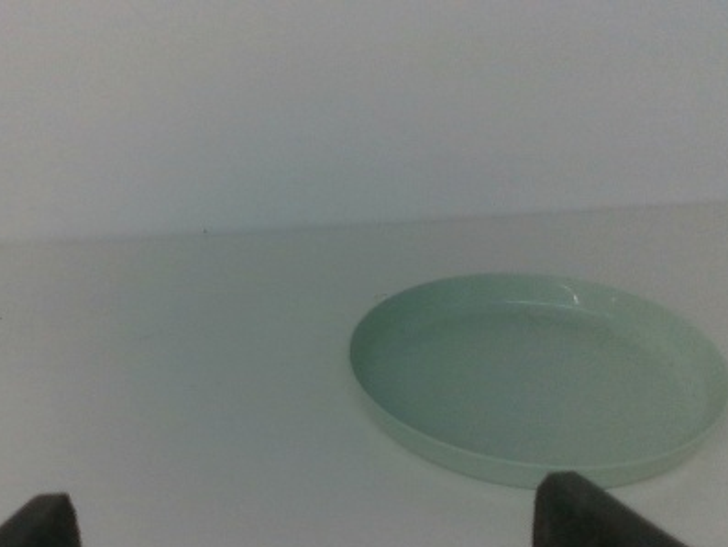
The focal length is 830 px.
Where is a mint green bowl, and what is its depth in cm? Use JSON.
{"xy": [532, 375], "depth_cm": 43.6}
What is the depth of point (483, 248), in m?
0.585
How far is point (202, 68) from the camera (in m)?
0.570
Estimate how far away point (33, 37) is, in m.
0.556
